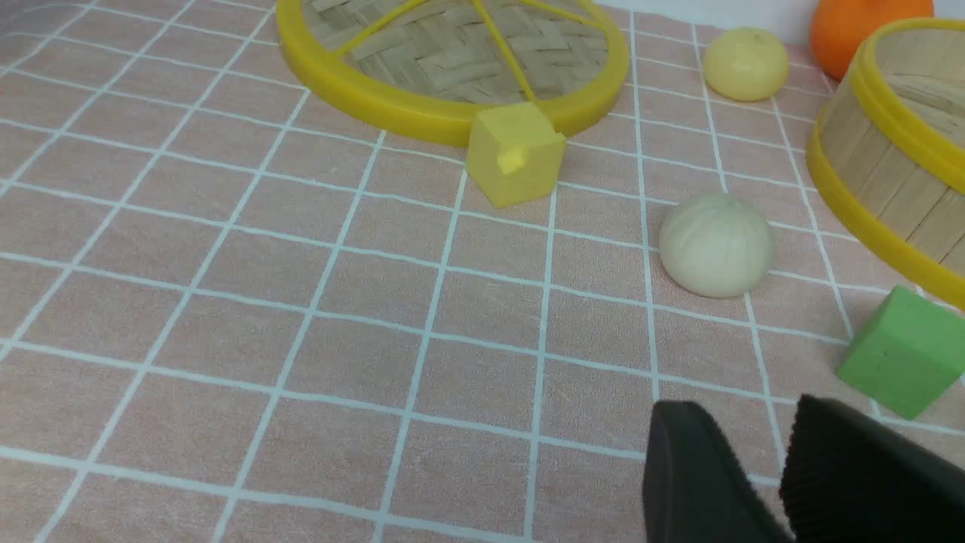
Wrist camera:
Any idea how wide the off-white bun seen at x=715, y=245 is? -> 2.1 inches
